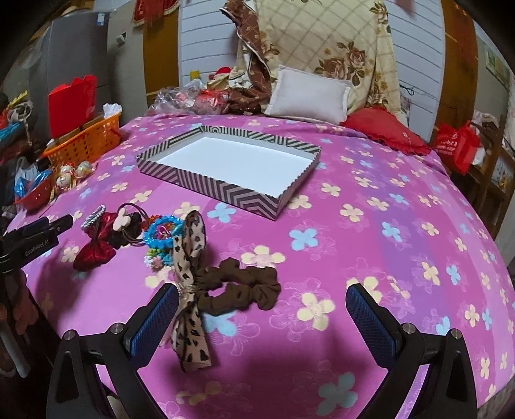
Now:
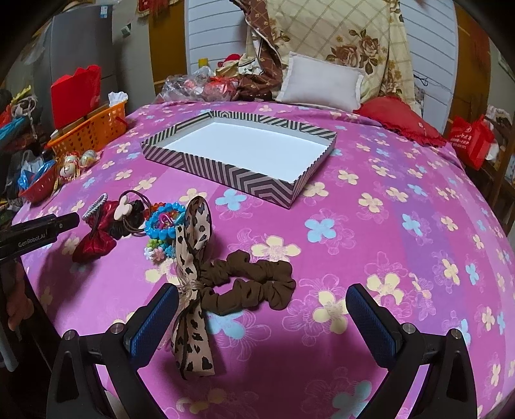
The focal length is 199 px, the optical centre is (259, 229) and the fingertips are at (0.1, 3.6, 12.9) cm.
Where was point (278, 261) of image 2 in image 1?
[265, 267]
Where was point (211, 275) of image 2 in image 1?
[206, 280]
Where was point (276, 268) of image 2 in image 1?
[263, 273]
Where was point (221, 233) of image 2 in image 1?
[213, 243]
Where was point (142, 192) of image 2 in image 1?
[139, 205]
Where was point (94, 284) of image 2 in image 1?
[95, 290]
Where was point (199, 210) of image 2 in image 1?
[195, 223]
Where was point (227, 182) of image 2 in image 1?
[218, 196]
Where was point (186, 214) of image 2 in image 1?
[183, 226]
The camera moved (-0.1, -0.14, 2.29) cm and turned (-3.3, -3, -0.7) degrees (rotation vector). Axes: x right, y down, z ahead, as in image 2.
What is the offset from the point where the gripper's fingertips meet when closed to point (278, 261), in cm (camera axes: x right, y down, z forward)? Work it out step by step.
Same point in image 1: (265, 267)
Lens distortion: small
Corrected for the turn = (265, 267) rotated by (3.3, 3, 0.7) degrees = (275, 255)
Parallax in y = 255 - 261 = -6 px, too small to triangulate
Estimated depth: about 16.9 cm
Right of the camera = (x - centre x) * depth / focal length = (278 - 259) * 16.9 / 199 = 1.6 cm
Down from the camera = (y - centre y) * depth / focal length = (261 - 229) * 16.9 / 199 = 2.7 cm
Offset = (right, down, depth) - fingertips = (1.6, 2.7, 16.9) - (0.1, 3.6, 12.9) = (1.5, -0.9, 4.0) cm
Between the fingers? no
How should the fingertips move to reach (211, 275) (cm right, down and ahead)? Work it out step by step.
Same point in image 1: (206, 280)
Lens distortion: small
Corrected for the turn = (206, 280) rotated by (3.3, 3, 0.7) degrees = (217, 267)
Parallax in y = 267 - 275 = -8 px, too small to triangulate
Estimated depth: about 15.6 cm
Right of the camera: about -3.9 cm
Down from the camera: about 3.8 cm
Offset = (right, down, depth) - fingertips = (-3.9, 3.8, 15.6) - (0.1, 3.6, 12.9) = (-4.0, 0.2, 2.7) cm
Between the fingers? no
